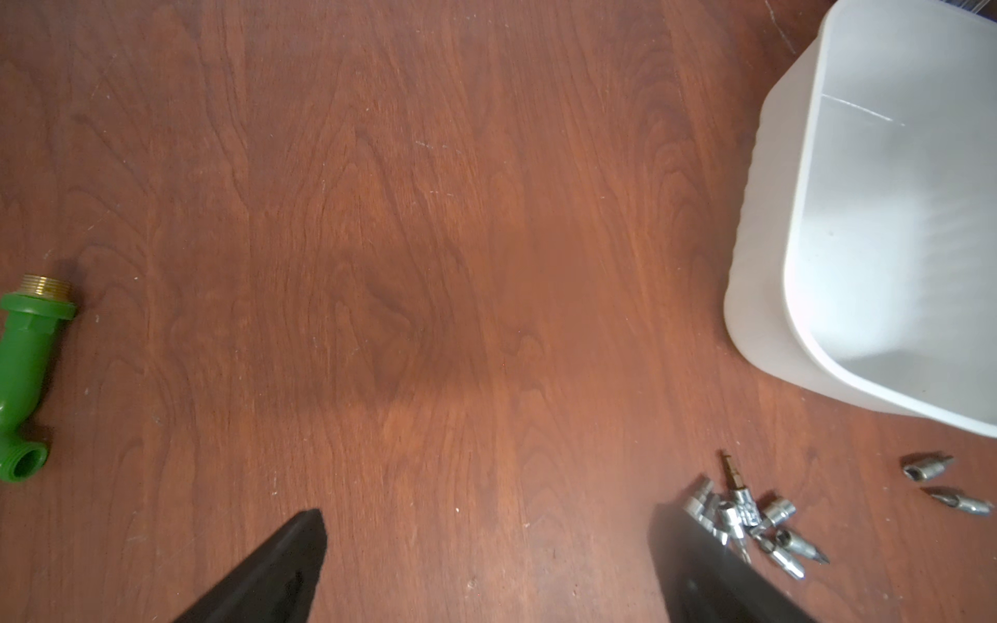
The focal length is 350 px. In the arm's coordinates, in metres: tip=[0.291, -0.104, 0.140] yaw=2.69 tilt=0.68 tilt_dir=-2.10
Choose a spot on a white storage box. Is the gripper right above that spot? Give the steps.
White storage box: at (860, 306)
Where the gripper would land: (480, 446)
Gap right in the image ≈ 0.277 m
Gap up in the image ≈ 0.089 m
Image right, in the arm's axes = (cos(yaw), sin(yaw)) = (cos(2.69), sin(2.69)) = (-0.900, 0.436)
Image up, in the arm's axes = (-sin(yaw), cos(yaw)) = (-0.436, -0.900)
Move = gap right × image right + gap up × image up = 0.277 × (-0.900, 0.436) + 0.089 × (-0.436, -0.900) = (-0.288, 0.041) m
New position = tip + move = (0.291, -0.104) + (-0.288, 0.041) = (0.003, -0.063) m
Distance to move = √((-0.288)² + 0.041²) = 0.291 m
Lined up (within 0.02 m)? 0.291 ≥ 0.02, so no
